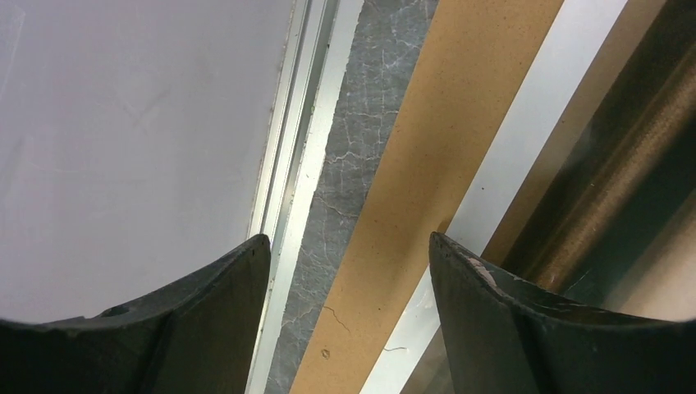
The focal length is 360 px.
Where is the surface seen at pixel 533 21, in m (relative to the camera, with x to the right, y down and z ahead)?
(0.063, -0.062, 0.124)

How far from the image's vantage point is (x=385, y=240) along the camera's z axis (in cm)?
16.7

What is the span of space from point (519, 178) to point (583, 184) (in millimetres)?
21

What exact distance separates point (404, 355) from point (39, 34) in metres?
0.20

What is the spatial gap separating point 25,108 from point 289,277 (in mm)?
142

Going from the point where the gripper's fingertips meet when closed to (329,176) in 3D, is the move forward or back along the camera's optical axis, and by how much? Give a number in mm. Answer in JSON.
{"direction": "forward", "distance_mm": 30}

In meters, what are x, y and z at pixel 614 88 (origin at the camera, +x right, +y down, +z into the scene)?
(0.085, -0.036, 0.114)

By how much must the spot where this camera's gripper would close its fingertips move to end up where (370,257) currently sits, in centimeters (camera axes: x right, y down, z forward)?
(1.0, 1.0, 2.3)

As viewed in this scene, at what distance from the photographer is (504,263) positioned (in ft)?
0.46

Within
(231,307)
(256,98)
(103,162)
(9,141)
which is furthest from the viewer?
(256,98)

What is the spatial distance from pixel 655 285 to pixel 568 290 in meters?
0.03

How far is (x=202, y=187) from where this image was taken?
0.23m

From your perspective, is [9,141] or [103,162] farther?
[103,162]

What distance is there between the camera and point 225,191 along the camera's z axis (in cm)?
25.2

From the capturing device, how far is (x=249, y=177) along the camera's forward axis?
267mm

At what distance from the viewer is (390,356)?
0.17m

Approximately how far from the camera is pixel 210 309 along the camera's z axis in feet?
0.28

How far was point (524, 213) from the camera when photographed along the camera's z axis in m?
0.13

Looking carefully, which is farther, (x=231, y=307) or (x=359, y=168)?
(x=359, y=168)

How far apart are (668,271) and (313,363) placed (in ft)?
0.55

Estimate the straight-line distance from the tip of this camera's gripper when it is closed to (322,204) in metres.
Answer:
0.04

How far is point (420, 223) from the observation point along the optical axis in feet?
0.51

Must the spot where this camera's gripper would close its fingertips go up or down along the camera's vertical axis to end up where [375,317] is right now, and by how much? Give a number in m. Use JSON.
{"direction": "down", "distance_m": 0.040}

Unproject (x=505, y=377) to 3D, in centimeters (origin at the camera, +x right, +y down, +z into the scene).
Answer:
(3.3, 3.9, 7.7)

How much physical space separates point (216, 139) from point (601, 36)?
0.671ft

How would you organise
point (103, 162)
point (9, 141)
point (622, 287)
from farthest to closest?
point (103, 162), point (9, 141), point (622, 287)

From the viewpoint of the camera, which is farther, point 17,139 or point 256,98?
point 256,98
